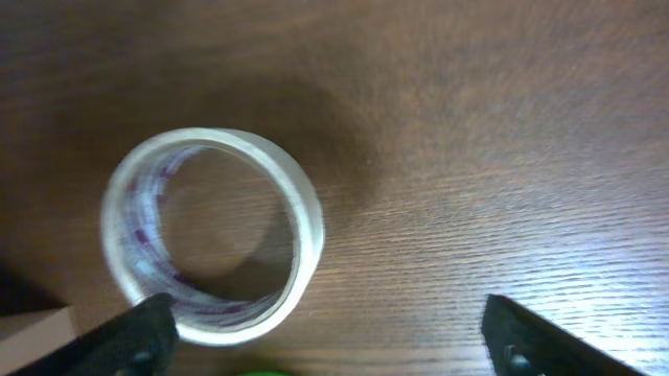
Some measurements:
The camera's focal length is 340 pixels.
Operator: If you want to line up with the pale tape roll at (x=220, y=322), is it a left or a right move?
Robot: Left.
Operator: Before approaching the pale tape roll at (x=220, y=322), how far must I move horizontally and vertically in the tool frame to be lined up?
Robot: 50 millimeters left and 48 millimeters down.
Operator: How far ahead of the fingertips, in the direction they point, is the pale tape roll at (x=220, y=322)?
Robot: 41 millimeters.
